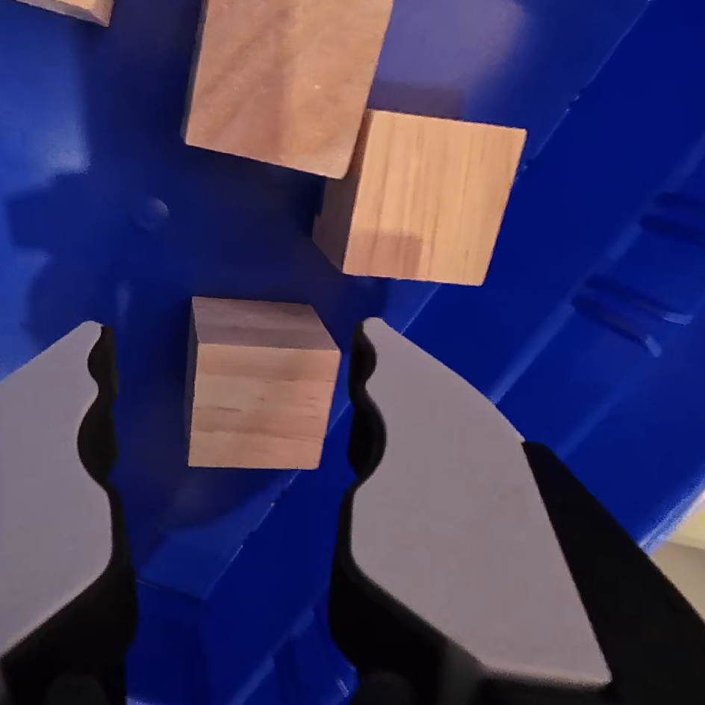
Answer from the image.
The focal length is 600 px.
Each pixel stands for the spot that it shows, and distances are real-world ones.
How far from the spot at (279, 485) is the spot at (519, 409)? From the spot at (519, 409) to the spot at (279, 485) it is 9.9 cm.
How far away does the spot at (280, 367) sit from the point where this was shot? Seen from the camera, the spot at (280, 367) lies at a depth of 15.9 cm.
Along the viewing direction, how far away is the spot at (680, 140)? The distance between the camera and the spot at (680, 140) comes out to 16.1 cm.
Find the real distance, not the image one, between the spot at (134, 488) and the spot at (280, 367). From the spot at (134, 488) to the spot at (280, 367) it is 9.0 cm.
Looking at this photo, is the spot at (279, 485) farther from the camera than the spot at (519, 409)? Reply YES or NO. YES
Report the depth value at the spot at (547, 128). In camera coordinates, the spot at (547, 128) has a depth of 19.7 cm.
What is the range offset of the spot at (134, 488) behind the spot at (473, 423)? The distance from the camera to the spot at (134, 488) exceeds that to the spot at (473, 423) by 10.5 cm.
